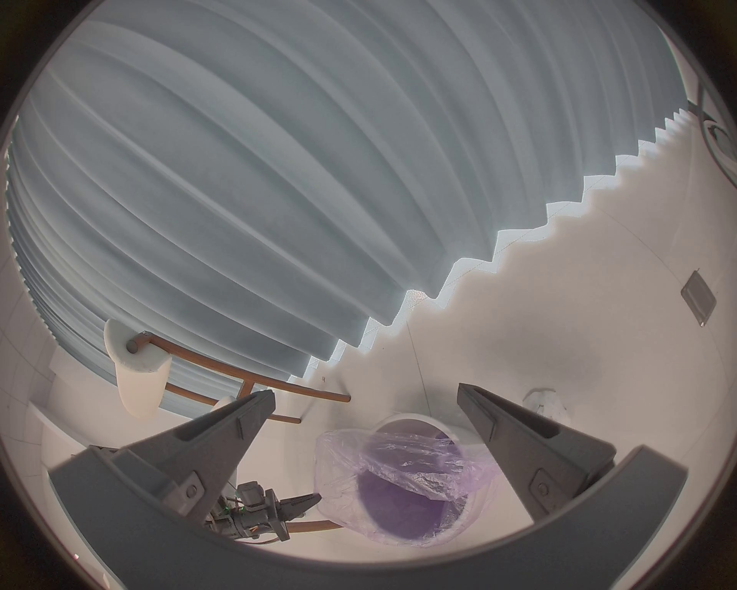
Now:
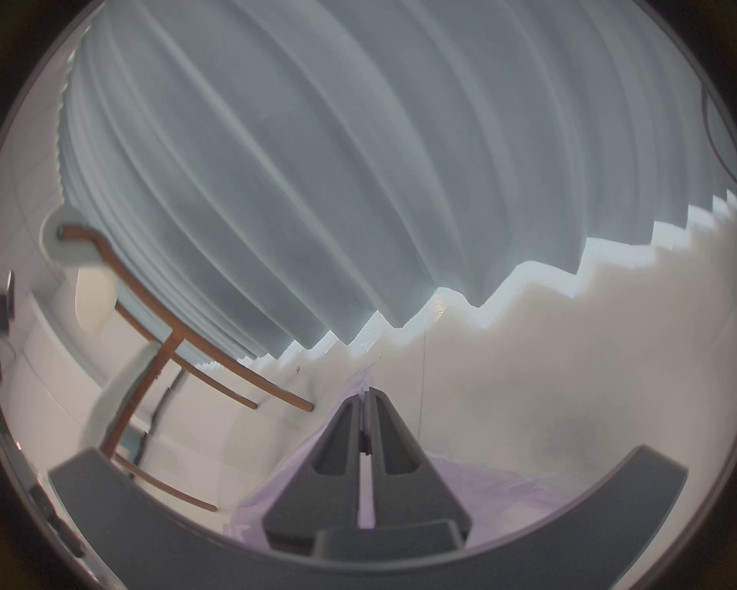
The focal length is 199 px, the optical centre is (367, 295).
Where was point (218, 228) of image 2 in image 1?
[236, 294]
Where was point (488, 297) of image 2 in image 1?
[439, 289]
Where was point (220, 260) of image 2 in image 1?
[243, 317]
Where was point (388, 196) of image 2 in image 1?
[362, 247]
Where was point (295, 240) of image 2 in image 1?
[304, 289]
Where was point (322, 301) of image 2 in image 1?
[332, 323]
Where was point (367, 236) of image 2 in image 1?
[356, 276]
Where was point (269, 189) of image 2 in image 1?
[277, 259]
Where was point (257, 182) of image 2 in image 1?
[267, 257]
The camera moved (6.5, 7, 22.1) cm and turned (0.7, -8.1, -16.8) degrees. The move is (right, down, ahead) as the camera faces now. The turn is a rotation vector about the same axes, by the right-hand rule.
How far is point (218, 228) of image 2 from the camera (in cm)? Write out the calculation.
Match in image 1: (236, 294)
Lens distortion: too large to triangulate
Depth: about 46.4 cm
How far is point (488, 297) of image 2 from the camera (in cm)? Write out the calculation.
Match in image 1: (439, 289)
Lens distortion: too large to triangulate
Depth: about 40.3 cm
